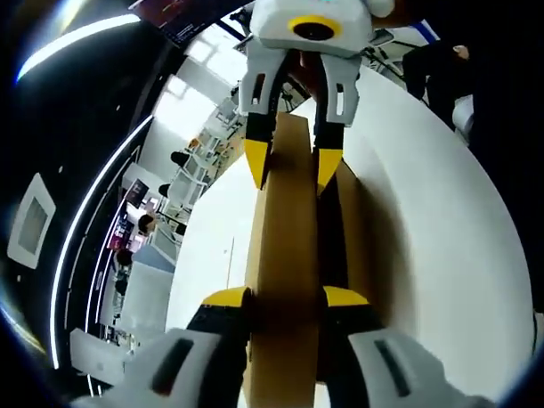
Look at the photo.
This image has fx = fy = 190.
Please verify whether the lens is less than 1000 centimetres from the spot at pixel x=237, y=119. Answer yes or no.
Yes.
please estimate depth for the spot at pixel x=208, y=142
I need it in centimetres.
About 409.3 centimetres from the camera.
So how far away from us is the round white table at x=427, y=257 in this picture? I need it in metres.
0.160 metres, roughly.
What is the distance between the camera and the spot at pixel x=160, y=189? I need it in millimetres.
Close to 2757 millimetres.
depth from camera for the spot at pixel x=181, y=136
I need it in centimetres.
Roughly 495.1 centimetres.
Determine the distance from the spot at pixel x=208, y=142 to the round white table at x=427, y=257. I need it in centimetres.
Straight line: 453.9 centimetres.
